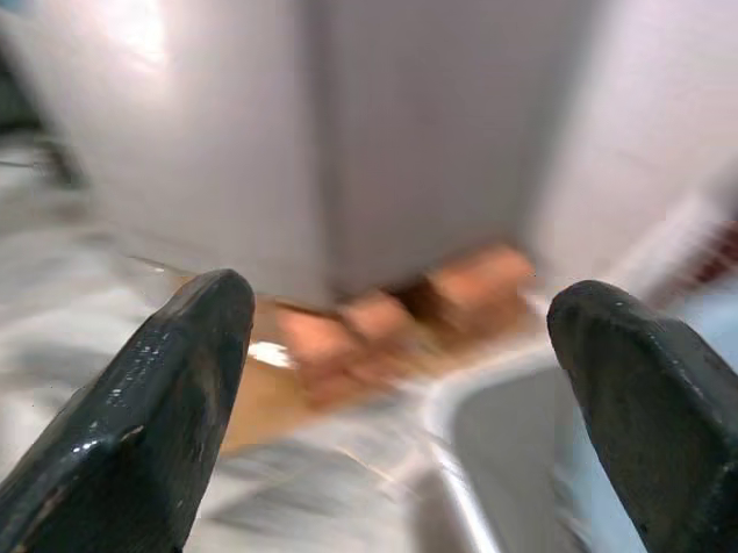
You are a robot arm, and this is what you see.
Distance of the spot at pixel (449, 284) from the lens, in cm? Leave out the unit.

88.3

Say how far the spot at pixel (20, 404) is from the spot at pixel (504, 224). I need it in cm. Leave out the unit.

106.5

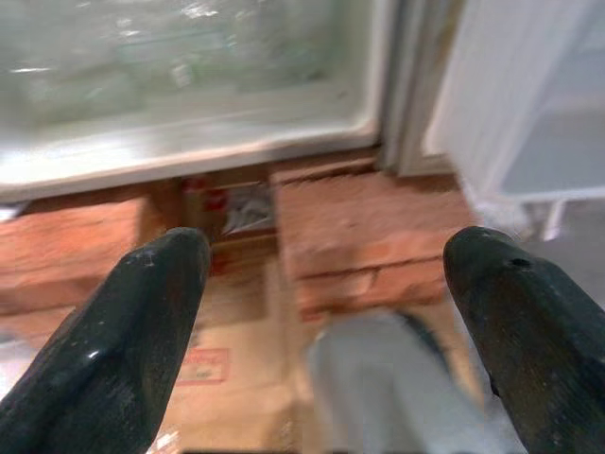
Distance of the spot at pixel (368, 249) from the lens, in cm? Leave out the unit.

40.7

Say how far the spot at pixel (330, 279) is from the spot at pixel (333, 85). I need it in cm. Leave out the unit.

22.4

